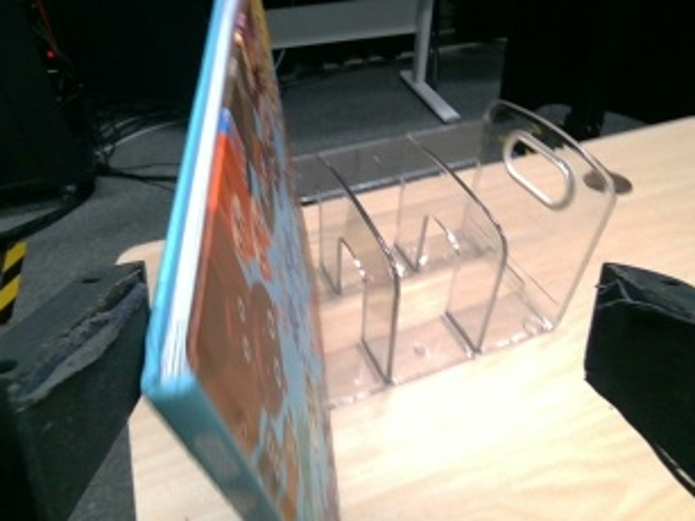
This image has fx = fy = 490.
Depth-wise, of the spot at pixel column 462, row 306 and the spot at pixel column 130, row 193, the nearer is the spot at pixel column 462, row 306.
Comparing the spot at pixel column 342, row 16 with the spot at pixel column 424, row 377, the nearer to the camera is the spot at pixel column 424, row 377.
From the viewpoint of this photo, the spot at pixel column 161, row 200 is 1.6 m away.
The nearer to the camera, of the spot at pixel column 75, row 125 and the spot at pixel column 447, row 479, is the spot at pixel column 447, row 479.
